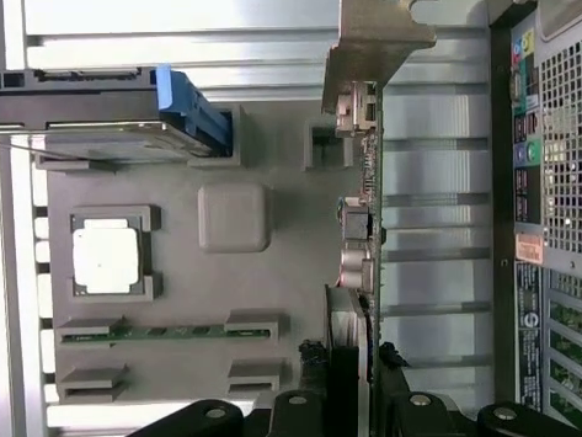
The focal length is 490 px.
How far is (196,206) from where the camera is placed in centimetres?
34.2

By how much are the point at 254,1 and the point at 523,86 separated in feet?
0.635

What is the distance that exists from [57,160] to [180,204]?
0.262ft

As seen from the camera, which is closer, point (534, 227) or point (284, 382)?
point (534, 227)

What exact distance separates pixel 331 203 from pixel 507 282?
0.134 meters

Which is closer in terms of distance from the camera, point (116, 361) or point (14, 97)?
point (14, 97)

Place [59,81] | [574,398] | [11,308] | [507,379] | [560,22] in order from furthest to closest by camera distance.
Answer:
[11,308]
[507,379]
[574,398]
[560,22]
[59,81]

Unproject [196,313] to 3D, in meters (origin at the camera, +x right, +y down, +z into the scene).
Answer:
(-0.066, 0.066, 0.345)

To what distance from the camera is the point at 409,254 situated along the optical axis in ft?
1.131

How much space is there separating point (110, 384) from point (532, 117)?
32.2cm

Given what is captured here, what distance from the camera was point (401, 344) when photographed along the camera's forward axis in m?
0.347

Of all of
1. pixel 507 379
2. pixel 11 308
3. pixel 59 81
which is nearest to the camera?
pixel 59 81

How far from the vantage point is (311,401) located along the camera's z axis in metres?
0.106

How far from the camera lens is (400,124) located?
1.120ft

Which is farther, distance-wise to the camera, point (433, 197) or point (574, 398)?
point (433, 197)

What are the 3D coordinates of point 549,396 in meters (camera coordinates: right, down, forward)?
(0.178, 0.124, 0.321)

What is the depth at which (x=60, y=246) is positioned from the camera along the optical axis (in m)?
0.346

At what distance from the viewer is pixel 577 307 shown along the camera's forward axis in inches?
10.43

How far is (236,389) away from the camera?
327 millimetres

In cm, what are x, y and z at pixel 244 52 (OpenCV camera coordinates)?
(-3.3, -11.8, 34.5)

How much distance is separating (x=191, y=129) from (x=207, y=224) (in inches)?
1.88

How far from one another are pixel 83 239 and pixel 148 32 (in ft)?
0.495

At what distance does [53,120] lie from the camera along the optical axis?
7.60 inches
